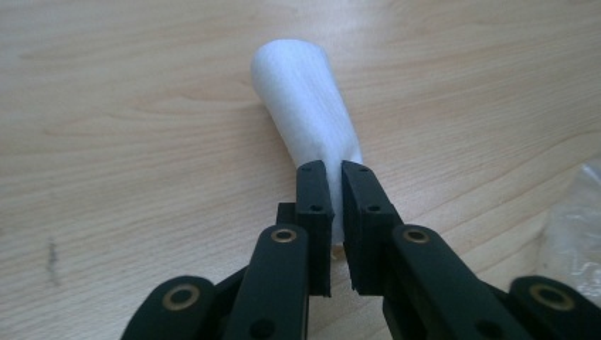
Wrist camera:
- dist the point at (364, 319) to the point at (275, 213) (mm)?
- Roughly 53mm.
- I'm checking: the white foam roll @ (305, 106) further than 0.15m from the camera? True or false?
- False
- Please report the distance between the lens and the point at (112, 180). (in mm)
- Maybe 131mm.
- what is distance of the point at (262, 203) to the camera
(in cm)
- Around 13.2cm.
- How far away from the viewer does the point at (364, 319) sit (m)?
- Maybe 0.112m.
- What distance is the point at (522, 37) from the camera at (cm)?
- That's 20.7cm.
